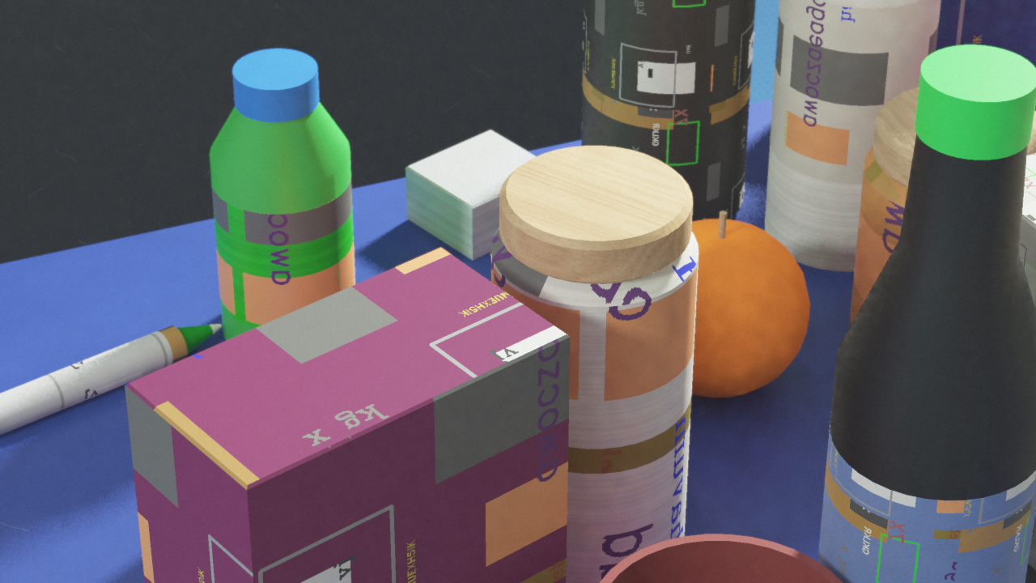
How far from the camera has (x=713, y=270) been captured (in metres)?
0.894

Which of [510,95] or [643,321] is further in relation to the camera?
[510,95]

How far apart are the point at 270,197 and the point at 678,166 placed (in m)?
0.174

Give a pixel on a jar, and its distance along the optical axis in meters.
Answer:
[625,328], 0.751 meters

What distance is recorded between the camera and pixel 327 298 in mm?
720

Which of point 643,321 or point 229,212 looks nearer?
point 643,321

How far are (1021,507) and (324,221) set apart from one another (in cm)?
30.7

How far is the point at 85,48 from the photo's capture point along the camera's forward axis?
4.502 feet

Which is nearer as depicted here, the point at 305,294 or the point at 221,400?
the point at 221,400

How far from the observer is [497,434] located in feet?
2.311

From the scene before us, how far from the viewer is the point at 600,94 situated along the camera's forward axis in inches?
38.92

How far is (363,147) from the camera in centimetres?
147.6

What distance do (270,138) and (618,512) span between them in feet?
0.666

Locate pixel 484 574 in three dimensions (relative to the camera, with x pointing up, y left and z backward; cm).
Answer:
(-8.1, 1.0, -72.9)

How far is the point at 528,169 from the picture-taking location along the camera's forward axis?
77.0 cm

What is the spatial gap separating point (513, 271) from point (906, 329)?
13.0cm

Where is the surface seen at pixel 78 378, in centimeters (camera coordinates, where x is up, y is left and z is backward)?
(-3.1, 15.7, -91.6)

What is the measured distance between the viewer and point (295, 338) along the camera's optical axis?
0.703 metres
